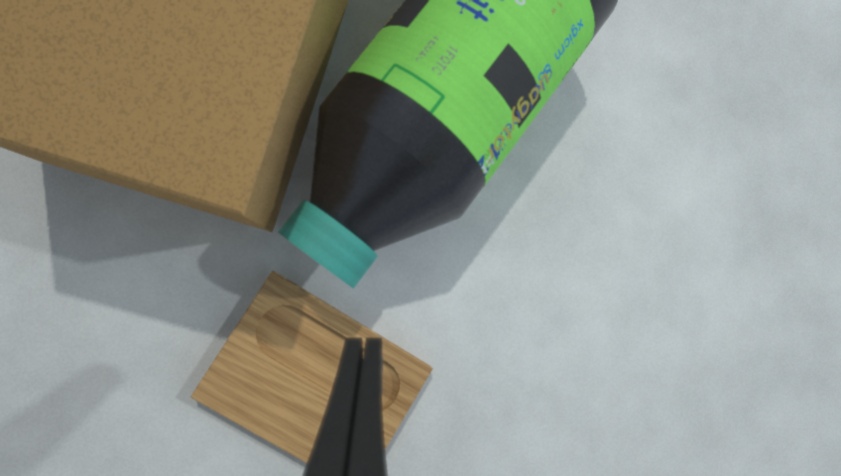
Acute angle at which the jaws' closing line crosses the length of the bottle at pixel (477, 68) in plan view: 53 deg
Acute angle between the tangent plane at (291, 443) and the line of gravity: 90 deg
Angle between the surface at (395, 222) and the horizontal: 50 deg
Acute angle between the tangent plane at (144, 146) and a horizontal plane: 0 deg
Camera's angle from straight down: 10 deg
